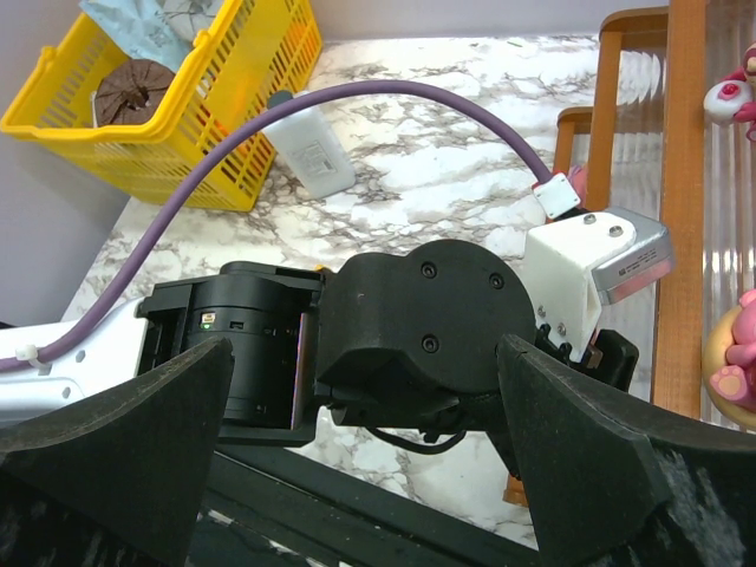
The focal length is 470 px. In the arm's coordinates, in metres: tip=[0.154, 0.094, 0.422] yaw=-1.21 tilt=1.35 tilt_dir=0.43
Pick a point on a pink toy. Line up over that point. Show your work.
Pink toy: pixel (734, 380)
Going straight down, the gripper lands at: (365, 350)
Gap right in the picture ≈ 0.134 m
Gap up in the picture ≈ 0.000 m
Picture right, in the arm's axes = (cos(yaw), sin(yaw)) = (cos(-1.21), sin(-1.21)) = (0.353, -0.936)
Picture up, in the arm's axes = (-sin(yaw), cos(yaw)) = (0.936, 0.353)
Move = gap right · picture right + gap up · picture up = 0.134 · (0.353, -0.936) + 0.000 · (0.936, 0.353) = (0.047, -0.125) m
Goal = tip + move = (0.154, 0.094) + (0.047, -0.125) = (0.201, -0.031) m
Distance to move = √(0.047² + (-0.125)²) = 0.134 m
Already lined up (within 0.02 m)? 0.134 ≥ 0.02, so no
